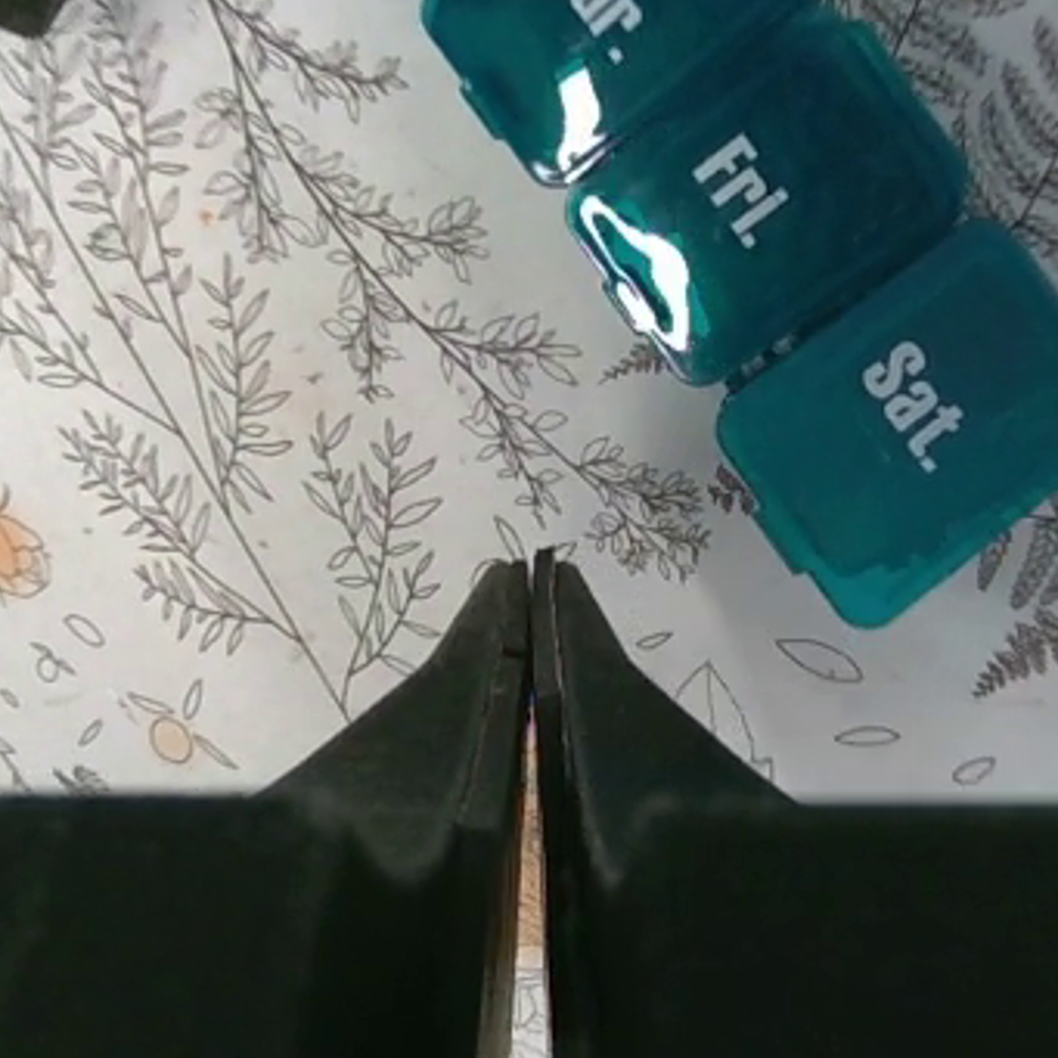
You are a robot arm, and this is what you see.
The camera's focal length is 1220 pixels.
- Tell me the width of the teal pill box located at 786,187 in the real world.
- 3.9 cm
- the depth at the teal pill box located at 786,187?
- 13.1 cm
